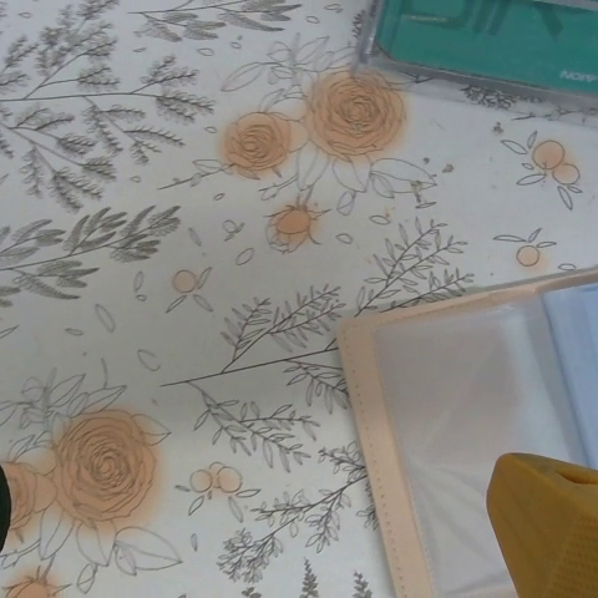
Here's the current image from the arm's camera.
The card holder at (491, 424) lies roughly 12 centimetres from the fingertips.
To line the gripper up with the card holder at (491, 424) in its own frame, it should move 9 centimetres right and 5 centimetres down.
